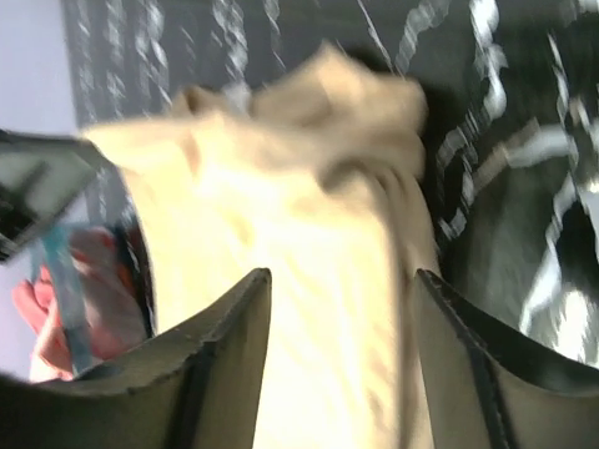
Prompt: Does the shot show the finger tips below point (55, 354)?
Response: No

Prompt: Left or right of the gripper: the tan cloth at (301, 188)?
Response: Left

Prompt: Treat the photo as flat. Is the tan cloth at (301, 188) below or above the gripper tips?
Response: Above

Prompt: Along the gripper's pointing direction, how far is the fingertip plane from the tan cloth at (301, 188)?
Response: 4.0 centimeters

